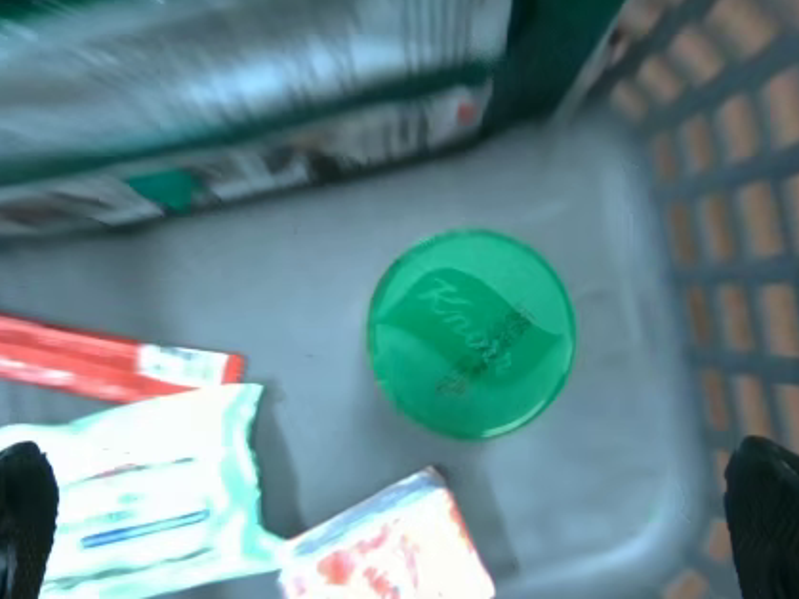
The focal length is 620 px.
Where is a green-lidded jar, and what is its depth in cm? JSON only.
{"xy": [470, 325], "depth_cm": 18.8}
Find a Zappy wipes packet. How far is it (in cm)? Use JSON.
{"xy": [161, 533], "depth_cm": 24.5}
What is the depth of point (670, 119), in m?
0.233
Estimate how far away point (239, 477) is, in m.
0.254
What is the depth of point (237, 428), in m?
0.257
